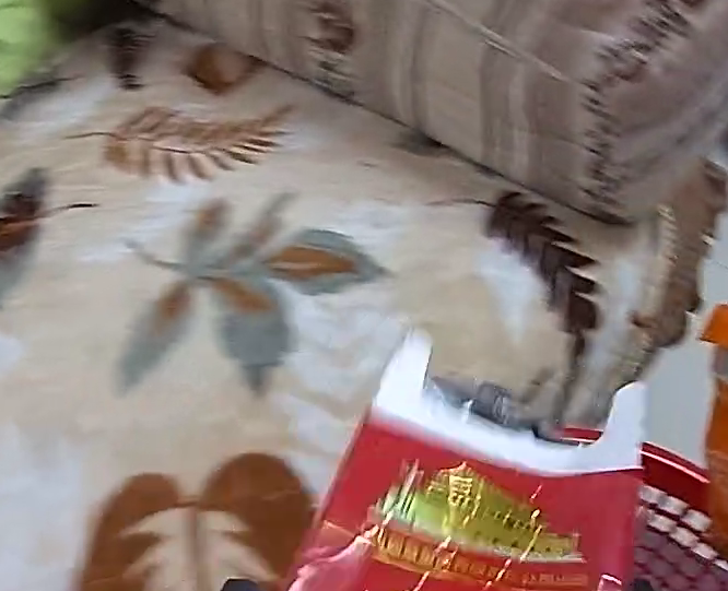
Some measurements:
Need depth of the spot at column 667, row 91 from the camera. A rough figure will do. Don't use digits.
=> three hundred thirty-nine millimetres
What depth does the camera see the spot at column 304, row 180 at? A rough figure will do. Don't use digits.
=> four hundred forty-nine millimetres
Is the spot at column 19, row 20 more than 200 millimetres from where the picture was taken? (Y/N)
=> Y
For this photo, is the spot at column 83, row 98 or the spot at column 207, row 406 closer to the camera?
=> the spot at column 207, row 406
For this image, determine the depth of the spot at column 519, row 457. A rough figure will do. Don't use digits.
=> one hundred seventeen millimetres
